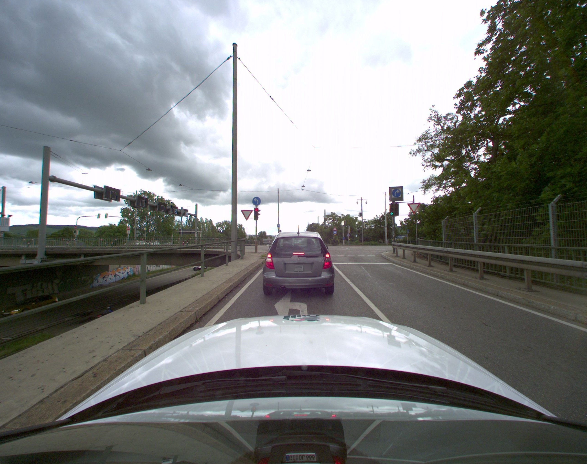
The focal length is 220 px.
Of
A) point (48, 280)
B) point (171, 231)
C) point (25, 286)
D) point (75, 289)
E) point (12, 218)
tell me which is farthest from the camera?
point (171, 231)

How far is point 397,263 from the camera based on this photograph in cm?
1073

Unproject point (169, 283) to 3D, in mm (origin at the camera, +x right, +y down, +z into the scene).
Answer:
(-21922, 8956, 40001)

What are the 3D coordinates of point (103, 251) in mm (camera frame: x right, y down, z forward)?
(-14397, 1458, 17217)

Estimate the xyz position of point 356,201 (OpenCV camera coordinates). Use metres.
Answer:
(8.48, -4.00, 29.23)

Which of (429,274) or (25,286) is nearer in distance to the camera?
(429,274)

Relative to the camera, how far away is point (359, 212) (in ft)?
94.8

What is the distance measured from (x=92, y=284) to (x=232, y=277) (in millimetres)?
44087

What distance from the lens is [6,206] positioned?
4029 centimetres

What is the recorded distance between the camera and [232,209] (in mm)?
11846

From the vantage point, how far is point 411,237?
44.0m

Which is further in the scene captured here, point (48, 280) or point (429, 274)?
point (48, 280)

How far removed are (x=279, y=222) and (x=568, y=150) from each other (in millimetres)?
41078

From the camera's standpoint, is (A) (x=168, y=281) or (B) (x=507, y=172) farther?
(A) (x=168, y=281)

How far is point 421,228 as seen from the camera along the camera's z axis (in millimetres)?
16535

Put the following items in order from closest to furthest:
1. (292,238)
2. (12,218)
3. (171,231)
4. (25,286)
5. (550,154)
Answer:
1. (292,238)
2. (550,154)
3. (25,286)
4. (12,218)
5. (171,231)

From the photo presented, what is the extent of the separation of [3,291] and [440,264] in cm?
4292

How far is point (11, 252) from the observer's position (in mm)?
17344

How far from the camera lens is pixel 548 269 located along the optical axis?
14.9 feet

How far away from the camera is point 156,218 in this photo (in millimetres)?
73943

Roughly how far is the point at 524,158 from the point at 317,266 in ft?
31.5

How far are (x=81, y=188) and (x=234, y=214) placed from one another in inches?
707

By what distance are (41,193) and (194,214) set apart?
24.5 meters
